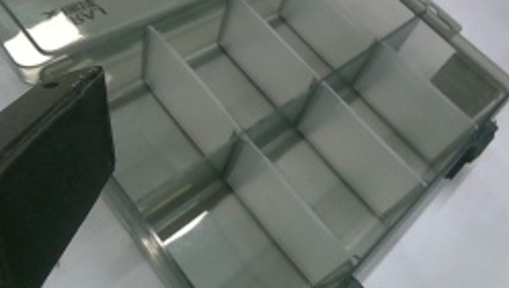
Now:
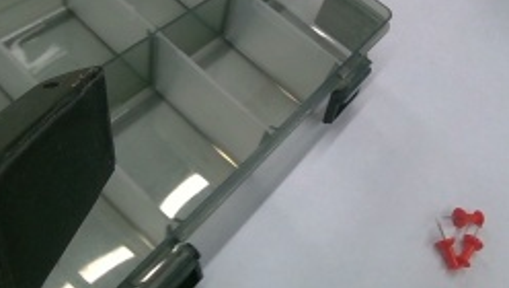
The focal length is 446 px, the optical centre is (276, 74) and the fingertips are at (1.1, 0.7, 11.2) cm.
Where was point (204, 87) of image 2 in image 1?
[359, 134]
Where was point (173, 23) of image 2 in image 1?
[332, 74]
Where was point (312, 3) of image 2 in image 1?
[432, 63]
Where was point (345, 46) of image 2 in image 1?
[460, 106]
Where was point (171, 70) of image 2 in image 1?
[323, 115]
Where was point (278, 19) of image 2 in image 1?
[417, 78]
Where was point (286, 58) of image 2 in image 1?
[416, 114]
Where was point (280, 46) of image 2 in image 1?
[412, 102]
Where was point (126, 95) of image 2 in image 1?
[275, 132]
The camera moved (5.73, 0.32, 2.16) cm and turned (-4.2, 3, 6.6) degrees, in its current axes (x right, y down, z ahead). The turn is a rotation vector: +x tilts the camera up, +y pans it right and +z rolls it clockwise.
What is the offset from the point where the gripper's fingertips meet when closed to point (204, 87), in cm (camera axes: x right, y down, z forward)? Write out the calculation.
Match in image 1: (359, 134)
Lens distortion: small
With the camera's turn undone = (359, 134) rotated by (4.2, -3, -6.6) degrees = (339, 92)
Disparity in x = 339 − 204 = 135 px
Pixels from centre = 339 − 276 = 63 px
Depth = (focal length × move right − pixels from centre × move ahead) ÷ disparity = (446 × 5.73 − 63 × 2.16) ÷ 135 = (2555.58 − 136.08) ÷ 135 = 2419.5 ÷ 135 = 17.9 cm
Right of the camera = (x − centre x) × depth ÷ focal length = (204 − 276) × 17.9 ÷ 446 = -2.9 cm
Down from the camera = (y − centre y) × depth ÷ focal length = (87 − 74) × 17.9 ÷ 446 = 0.5 cm
Offset = (right, down, depth) − fingertips = (-2.9, 0.5, 17.9) − (1.1, 0.7, 11.2) = (-4.0, -0.2, 6.7) cm
Would the fingertips close on that exact spot? no
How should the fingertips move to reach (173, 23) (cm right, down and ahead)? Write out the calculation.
Match in image 1: (332, 74)
Lens distortion: small
With the camera's turn undone = (332, 74) rotated by (4.2, -3, -6.6) degrees = (306, 36)
Disparity in x = 306 − 173 = 133 px
Pixels from centre = 306 − 276 = 30 px
Depth = (focal length × move right − pixels from centre × move ahead) ÷ disparity = (446 × 5.73 − 30 × 2.16) ÷ 133 = (2555.58 − 64.8) ÷ 133 = 2490.78 ÷ 133 = 18.7 cm
Right of the camera = (x − centre x) × depth ÷ focal length = (173 − 276) × 18.7 ÷ 446 = -4.3 cm
Down from the camera = (y − centre y) × depth ÷ focal length = (23 − 74) × 18.7 ÷ 446 = -2.1 cm
Offset = (right, down, depth) − fingertips = (-4.3, -2.1, 18.7) − (1.1, 0.7, 11.2) = (-5.4, -2.8, 7.5) cm
Would the fingertips close on that exact spot? no
